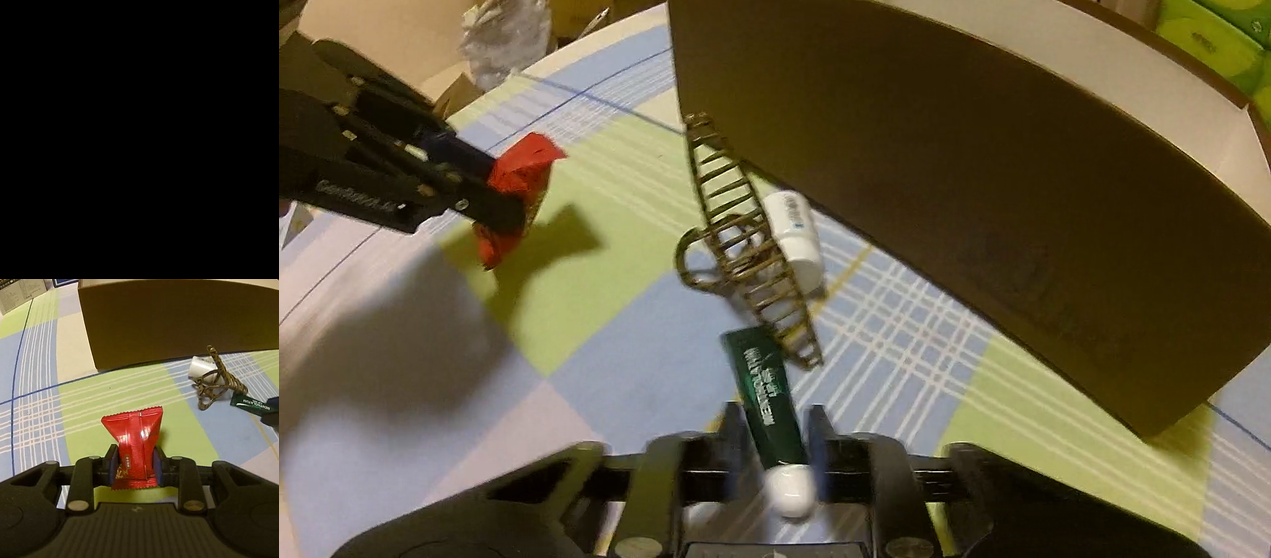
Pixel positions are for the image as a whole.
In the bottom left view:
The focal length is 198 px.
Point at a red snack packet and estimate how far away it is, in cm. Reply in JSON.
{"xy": [134, 437], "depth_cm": 14.5}
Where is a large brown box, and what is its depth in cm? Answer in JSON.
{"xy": [188, 320], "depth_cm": 21.3}
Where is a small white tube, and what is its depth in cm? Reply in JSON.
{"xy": [204, 370], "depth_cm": 22.8}
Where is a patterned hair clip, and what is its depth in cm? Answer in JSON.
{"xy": [215, 384], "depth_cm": 22.3}
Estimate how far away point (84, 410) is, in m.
0.23
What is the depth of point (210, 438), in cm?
20.1
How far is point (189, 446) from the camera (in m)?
0.20
